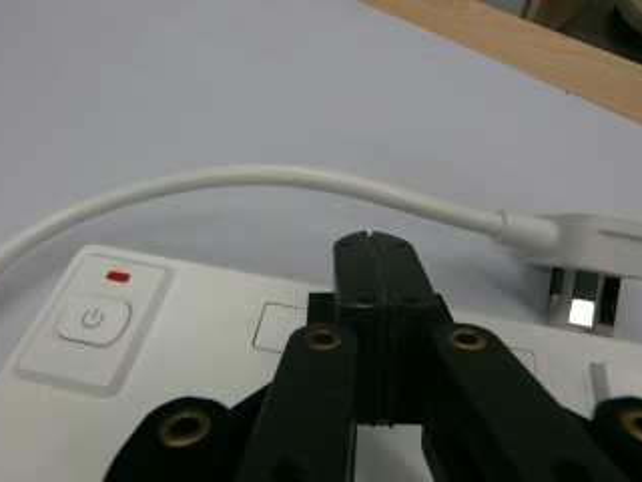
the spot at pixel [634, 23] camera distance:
1337 millimetres.
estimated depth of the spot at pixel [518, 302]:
150 millimetres.
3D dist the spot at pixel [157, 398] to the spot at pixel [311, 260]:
72 millimetres.
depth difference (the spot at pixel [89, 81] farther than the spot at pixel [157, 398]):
119 millimetres.
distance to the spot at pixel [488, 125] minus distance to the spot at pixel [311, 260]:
44 millimetres.
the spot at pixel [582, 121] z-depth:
206 millimetres.
